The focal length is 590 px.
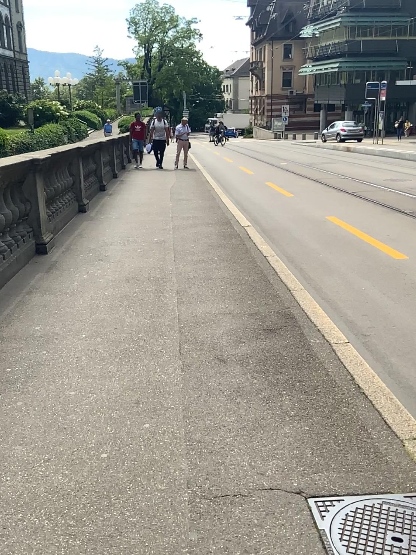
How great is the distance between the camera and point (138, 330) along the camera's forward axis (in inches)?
162

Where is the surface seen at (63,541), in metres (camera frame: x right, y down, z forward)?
(-0.50, 0.92, 2.08)

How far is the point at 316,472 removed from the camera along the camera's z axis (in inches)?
99.0

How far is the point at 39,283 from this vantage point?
4896 mm

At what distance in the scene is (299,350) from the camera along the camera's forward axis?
3.85 meters

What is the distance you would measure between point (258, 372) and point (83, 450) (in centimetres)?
123

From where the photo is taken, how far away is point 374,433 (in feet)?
9.36

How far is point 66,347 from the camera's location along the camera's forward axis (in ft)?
12.4

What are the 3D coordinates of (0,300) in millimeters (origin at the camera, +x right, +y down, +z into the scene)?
(-1571, 172, 4444)

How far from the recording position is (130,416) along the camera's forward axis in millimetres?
2947

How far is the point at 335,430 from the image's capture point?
2866 millimetres

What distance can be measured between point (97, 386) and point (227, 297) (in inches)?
71.1

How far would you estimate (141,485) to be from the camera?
2.40m

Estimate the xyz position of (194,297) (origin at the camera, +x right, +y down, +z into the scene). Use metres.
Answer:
(-0.11, 0.16, 4.82)

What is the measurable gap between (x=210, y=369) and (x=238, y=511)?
4.31ft
